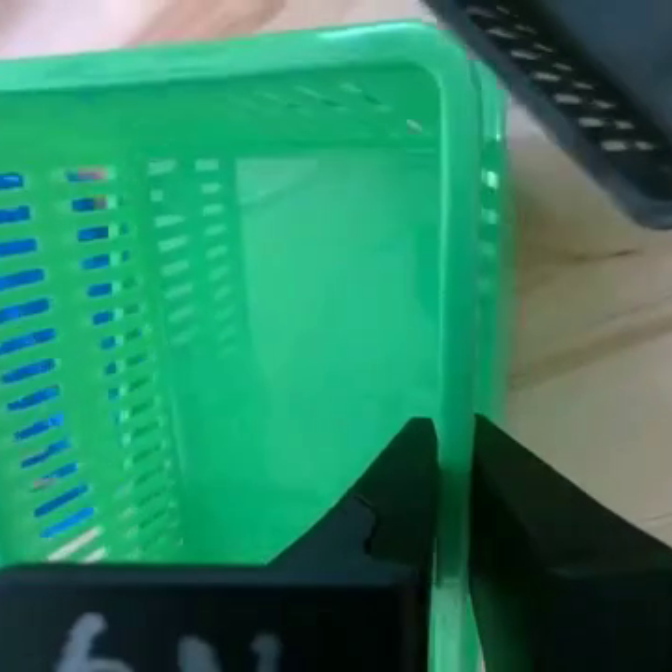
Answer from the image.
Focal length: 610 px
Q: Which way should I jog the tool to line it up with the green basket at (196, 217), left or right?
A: left
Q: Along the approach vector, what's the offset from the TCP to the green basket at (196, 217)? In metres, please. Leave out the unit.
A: 0.082
